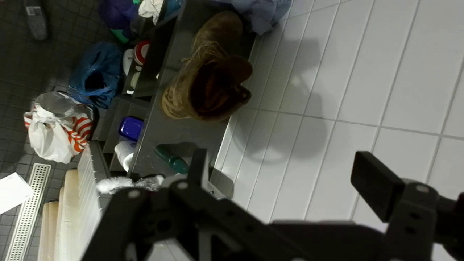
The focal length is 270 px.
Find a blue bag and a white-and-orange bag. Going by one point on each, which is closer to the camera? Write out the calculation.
Blue bag: at (95, 76), depth ≈ 116.6 cm
White-and-orange bag: at (58, 120), depth ≈ 104.4 cm
Depths: 104.4 < 116.6
Answer: white-and-orange bag
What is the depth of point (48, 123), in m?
1.099
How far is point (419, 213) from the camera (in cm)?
9.1
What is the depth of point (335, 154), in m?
0.423
